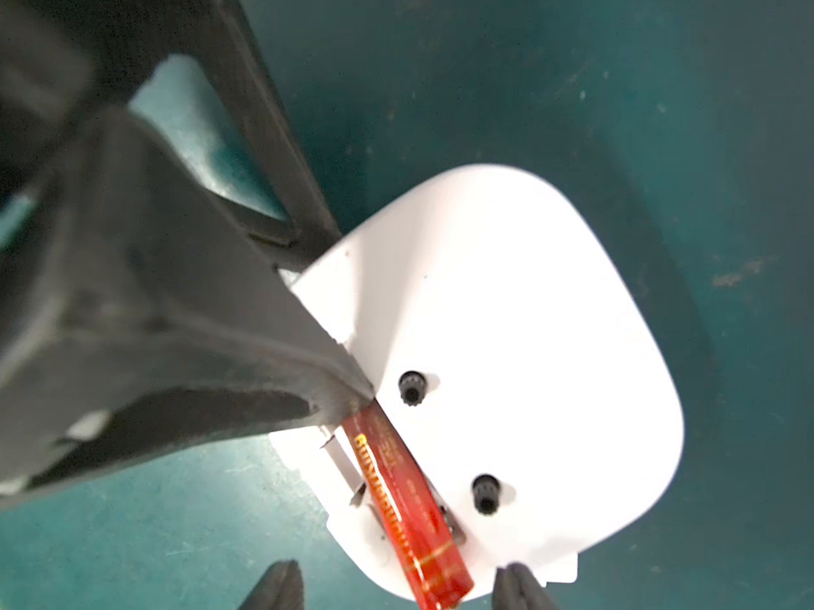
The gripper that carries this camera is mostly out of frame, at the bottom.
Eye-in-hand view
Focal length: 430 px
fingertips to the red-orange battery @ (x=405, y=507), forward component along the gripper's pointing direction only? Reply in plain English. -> For the fingertips to be even with the red-orange battery @ (x=405, y=507), the arm must advance 0.7 in.
